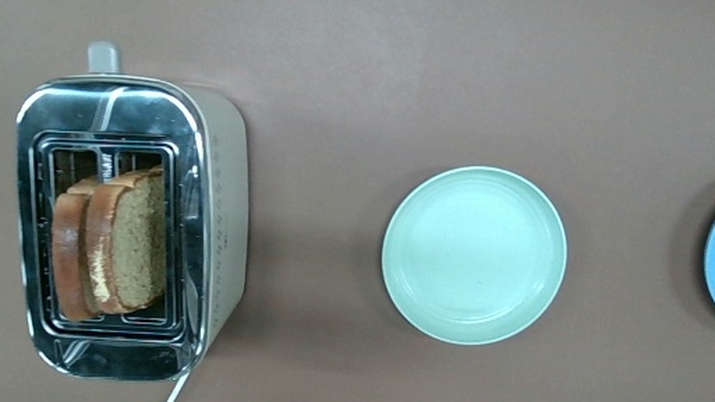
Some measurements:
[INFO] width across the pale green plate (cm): 20
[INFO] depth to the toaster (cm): 46
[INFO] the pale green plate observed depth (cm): 60
